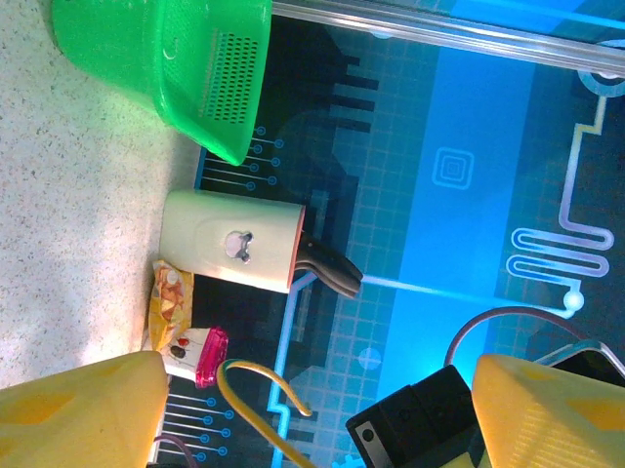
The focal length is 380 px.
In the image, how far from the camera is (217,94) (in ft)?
1.921

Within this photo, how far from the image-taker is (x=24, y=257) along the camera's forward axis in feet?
0.964

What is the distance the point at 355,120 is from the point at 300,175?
15.5cm

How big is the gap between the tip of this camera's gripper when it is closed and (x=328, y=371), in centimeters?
69.2

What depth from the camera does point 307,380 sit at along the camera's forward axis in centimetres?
74.2

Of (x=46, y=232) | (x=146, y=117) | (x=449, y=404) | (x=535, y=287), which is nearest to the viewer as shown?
(x=449, y=404)

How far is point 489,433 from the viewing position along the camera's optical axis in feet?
0.279

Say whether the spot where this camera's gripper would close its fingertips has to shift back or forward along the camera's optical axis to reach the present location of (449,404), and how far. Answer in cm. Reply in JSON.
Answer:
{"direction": "forward", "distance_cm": 9.2}

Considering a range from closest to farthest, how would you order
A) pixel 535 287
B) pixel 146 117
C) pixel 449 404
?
pixel 449 404
pixel 146 117
pixel 535 287

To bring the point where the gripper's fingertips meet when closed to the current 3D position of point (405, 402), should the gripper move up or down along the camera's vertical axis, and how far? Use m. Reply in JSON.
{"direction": "down", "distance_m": 0.052}

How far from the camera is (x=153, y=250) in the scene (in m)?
0.543

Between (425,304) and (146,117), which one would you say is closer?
(146,117)

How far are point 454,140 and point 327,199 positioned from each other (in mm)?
275

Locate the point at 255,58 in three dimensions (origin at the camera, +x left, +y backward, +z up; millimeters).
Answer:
(89, -588, 271)

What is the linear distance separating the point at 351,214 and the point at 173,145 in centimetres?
35.1

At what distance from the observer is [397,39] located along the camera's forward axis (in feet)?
2.440

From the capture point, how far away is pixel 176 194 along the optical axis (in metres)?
0.566

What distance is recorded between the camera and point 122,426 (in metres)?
0.074

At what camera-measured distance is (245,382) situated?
0.738 m

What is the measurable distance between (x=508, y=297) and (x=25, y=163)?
0.775 meters

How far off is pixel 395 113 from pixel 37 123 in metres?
0.611

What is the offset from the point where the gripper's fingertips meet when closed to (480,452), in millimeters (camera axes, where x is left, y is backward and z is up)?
(-65, -56, -53)

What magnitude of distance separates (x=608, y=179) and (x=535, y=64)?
26.8 centimetres

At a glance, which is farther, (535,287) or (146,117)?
(535,287)

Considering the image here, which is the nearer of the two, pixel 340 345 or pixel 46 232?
pixel 46 232

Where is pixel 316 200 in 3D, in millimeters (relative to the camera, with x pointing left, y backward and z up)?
(-9, -744, 65)

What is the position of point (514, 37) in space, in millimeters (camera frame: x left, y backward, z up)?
(-383, -714, 372)
